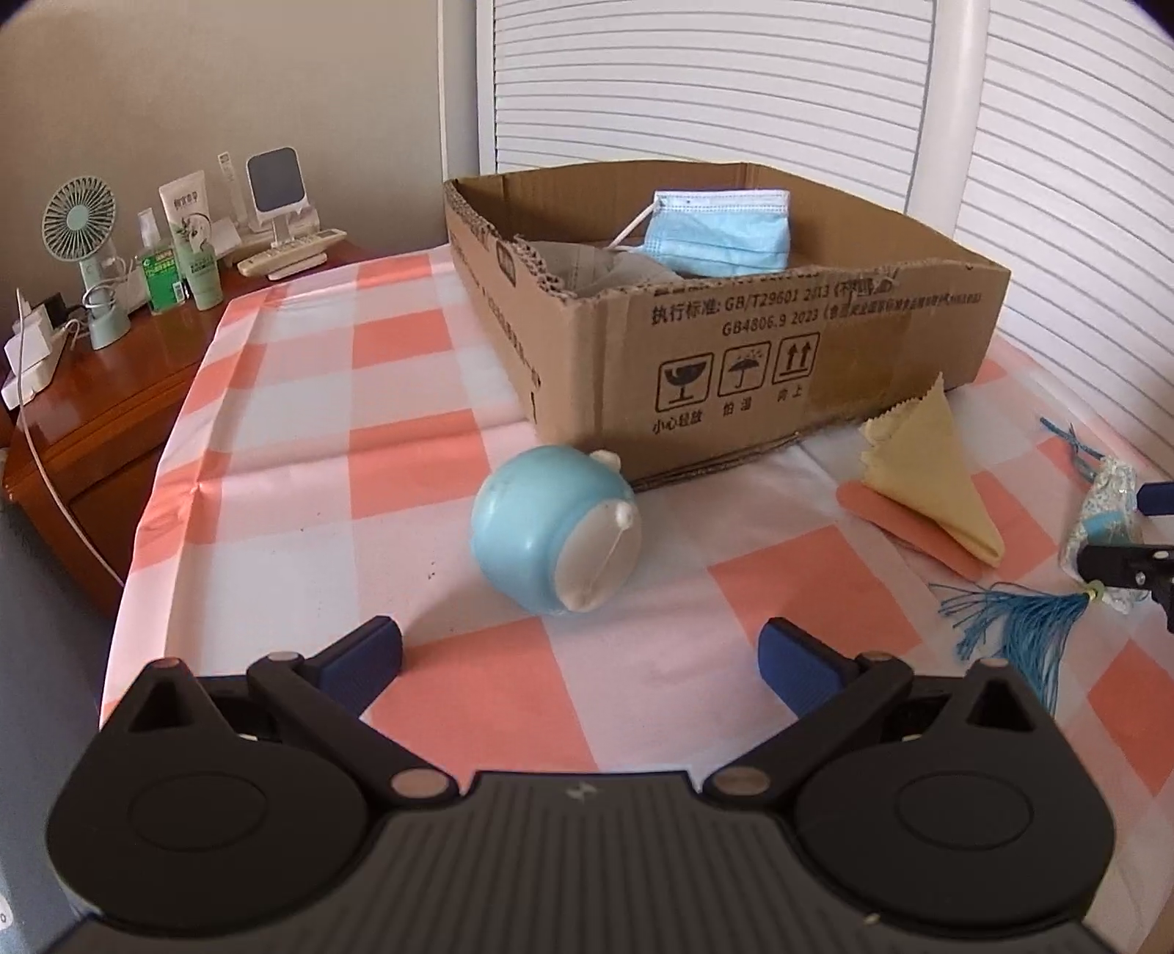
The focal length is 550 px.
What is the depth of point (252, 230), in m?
0.59
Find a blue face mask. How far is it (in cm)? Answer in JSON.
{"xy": [739, 230], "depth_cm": 28.7}
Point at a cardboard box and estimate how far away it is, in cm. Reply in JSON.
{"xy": [690, 376], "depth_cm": 17.0}
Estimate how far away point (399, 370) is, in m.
0.26
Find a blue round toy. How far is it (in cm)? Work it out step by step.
Position in the image: (556, 518)
Opposite edges: (472, 530), (640, 530)
Size in the image = 640 - 472 = 168 px
Physical size ~ 4.4 cm
Depth = focal length * physical size / size in the image = 550 * 4.4 / 168 = 14.4 cm
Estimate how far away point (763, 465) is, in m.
0.21
